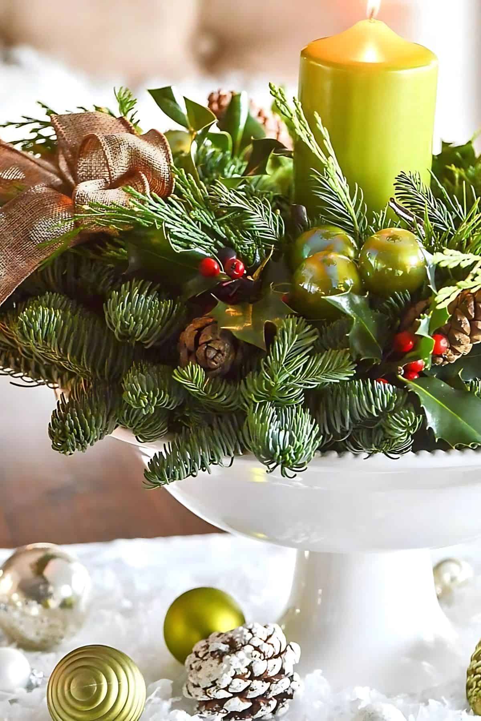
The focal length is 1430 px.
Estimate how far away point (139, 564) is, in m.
1.064
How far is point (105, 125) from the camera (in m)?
0.821
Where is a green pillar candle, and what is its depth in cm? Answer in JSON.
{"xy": [368, 109], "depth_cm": 78.8}
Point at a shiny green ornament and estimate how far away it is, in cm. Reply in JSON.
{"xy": [199, 619], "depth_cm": 90.0}
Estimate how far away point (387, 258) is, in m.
0.709
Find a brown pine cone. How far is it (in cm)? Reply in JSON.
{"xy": [208, 347], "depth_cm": 71.1}
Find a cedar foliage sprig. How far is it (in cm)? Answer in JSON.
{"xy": [332, 172], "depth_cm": 74.1}
